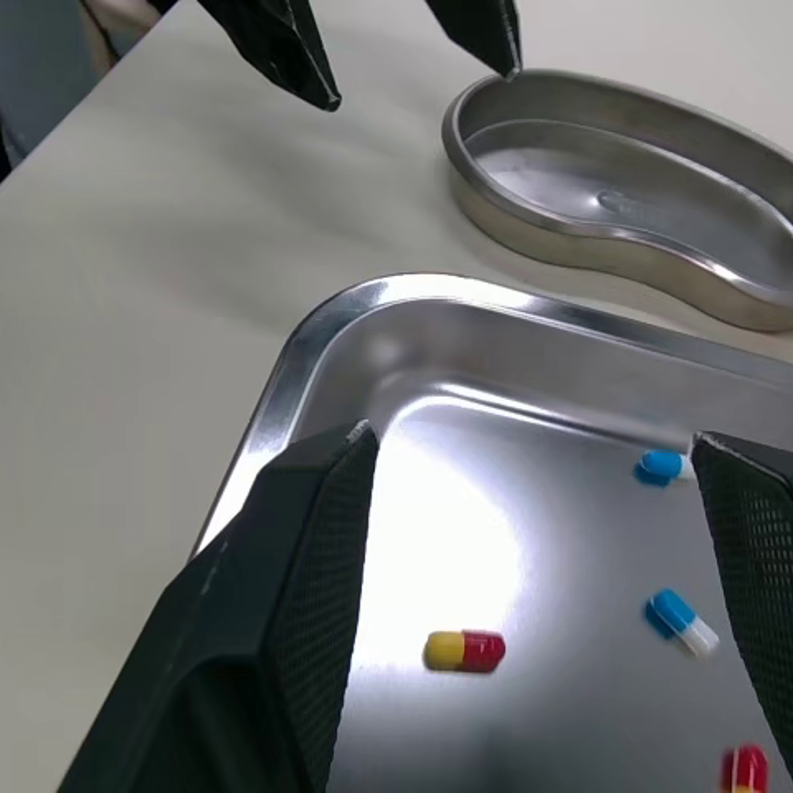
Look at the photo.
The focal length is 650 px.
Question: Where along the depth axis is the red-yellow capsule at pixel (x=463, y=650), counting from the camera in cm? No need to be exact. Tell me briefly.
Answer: Looks like 15 cm.

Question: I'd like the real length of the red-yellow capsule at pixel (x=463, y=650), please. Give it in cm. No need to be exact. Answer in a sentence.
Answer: My estimate is 2 cm.

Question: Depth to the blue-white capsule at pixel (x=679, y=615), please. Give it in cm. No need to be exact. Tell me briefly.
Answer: 17 cm.

